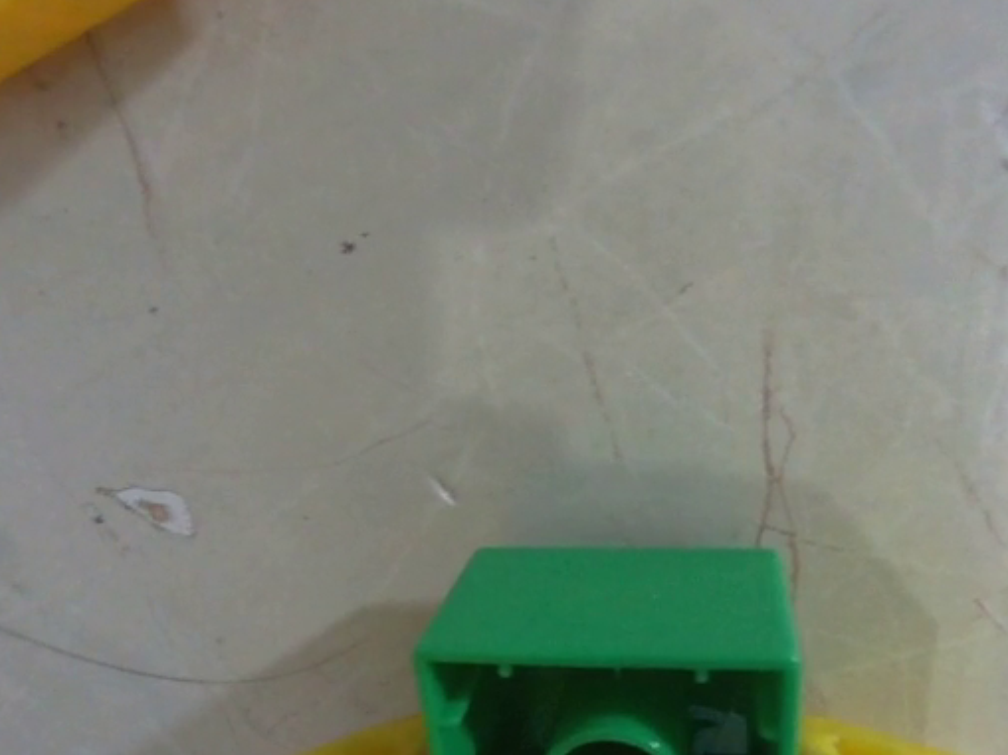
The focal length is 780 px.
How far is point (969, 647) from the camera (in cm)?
8.4
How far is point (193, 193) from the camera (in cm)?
7.7
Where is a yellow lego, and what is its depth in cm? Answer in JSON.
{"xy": [32, 16], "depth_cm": 6.4}
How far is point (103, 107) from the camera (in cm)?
7.5
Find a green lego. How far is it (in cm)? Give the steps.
Position in the image: (612, 690)
Opposite edges: (430, 741), (795, 741)
Span in pixels = 795 - 430 = 365 px
Actual span ≈ 3.2 cm
Depth = focal length × actual span / span in pixels = 780 × 3.2 / 365 = 6.8 cm
